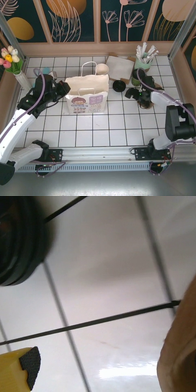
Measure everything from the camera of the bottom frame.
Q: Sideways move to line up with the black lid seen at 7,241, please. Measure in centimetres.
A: 9.7 cm left
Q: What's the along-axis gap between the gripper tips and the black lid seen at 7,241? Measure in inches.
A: 3.2 in
